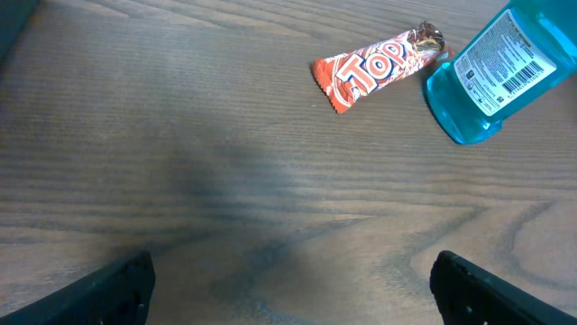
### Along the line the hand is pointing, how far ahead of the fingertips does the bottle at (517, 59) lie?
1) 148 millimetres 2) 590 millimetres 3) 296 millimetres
1

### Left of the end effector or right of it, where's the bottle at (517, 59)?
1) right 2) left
1

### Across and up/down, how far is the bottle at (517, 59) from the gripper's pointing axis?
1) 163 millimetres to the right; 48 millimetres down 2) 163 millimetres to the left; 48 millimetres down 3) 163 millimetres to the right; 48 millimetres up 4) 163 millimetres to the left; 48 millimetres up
3

